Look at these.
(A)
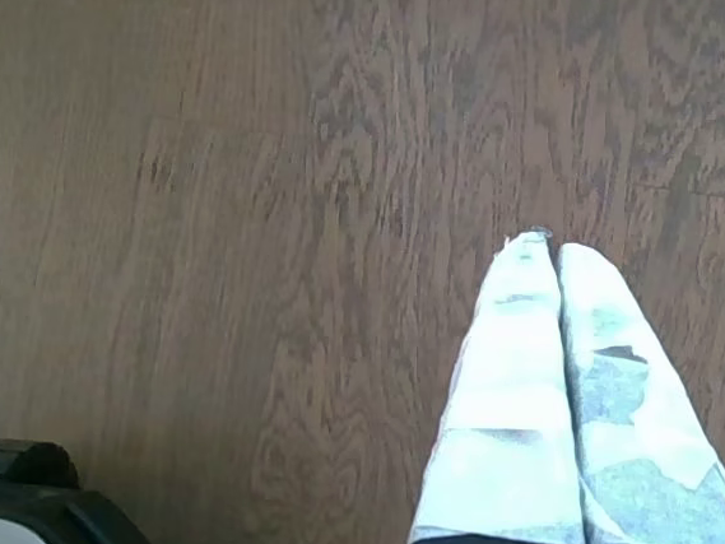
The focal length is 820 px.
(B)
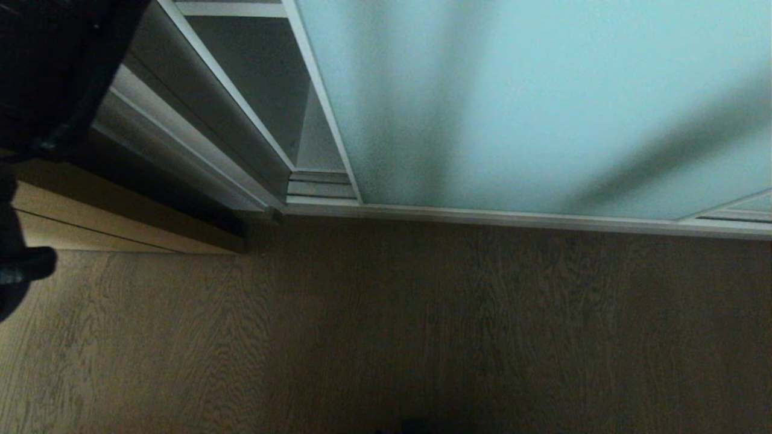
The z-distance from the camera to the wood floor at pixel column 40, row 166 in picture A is 71.8 cm.
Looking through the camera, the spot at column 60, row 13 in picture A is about 73.1 cm away.
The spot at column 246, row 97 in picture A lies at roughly 70.2 cm from the camera.
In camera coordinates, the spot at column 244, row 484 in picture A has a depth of 66.6 cm.
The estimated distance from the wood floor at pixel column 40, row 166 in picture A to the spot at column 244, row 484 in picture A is 31.1 cm.
